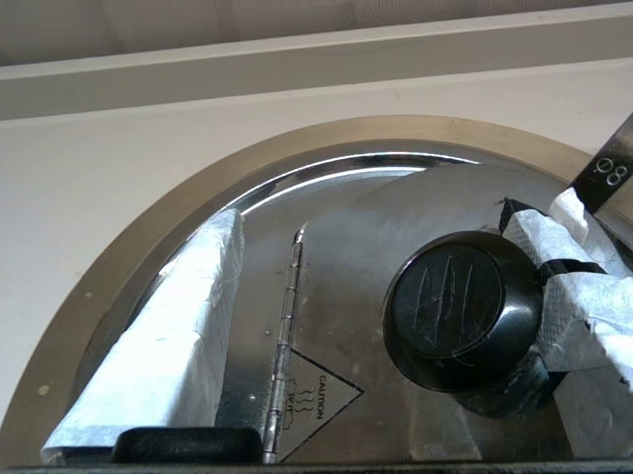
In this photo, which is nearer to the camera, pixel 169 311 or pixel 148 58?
pixel 169 311

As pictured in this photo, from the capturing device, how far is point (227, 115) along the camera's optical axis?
10.32 inches

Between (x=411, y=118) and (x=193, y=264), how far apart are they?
166 mm

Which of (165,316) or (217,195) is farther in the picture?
(217,195)

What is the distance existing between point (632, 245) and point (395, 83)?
16.1 cm

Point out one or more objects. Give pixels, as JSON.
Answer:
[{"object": "black knob", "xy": [453, 307]}, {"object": "flap hinge", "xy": [285, 309]}]

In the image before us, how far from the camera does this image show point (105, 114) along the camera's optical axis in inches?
11.15

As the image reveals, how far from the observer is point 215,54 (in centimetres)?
25.2

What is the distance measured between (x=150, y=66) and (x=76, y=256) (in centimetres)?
12.0

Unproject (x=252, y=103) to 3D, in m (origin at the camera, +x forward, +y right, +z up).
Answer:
(0.268, -0.040, 0.084)

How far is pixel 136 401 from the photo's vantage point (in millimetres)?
66

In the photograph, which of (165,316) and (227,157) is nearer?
(165,316)

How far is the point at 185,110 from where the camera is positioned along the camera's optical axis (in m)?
0.271

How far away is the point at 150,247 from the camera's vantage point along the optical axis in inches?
7.58

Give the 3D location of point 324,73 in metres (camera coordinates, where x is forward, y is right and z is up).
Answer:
(0.263, 0.006, 0.101)

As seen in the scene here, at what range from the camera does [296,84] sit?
268mm

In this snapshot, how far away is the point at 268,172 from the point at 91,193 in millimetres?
104

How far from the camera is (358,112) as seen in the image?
0.250m
